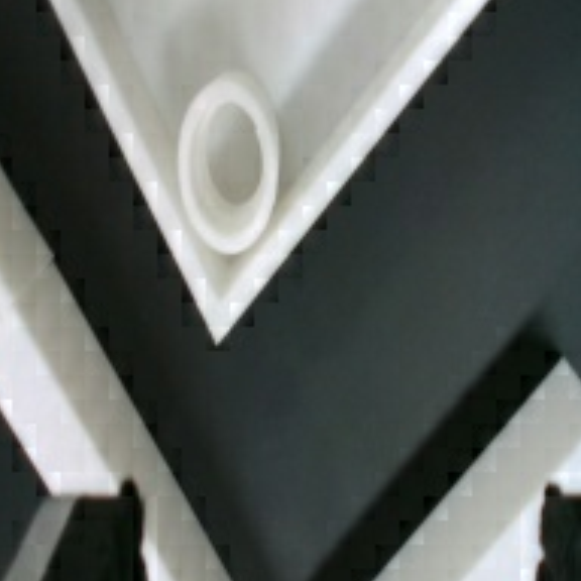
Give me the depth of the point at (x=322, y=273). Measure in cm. About 19.5 cm from the camera.
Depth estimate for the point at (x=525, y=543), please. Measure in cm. It's roughly 18.5 cm from the lens.
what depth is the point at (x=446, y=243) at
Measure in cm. It's roughly 19.2 cm from the lens.
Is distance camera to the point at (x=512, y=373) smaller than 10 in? Yes
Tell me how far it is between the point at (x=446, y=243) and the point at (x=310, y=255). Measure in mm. Close to 56 mm.
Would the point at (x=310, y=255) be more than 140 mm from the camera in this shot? Yes
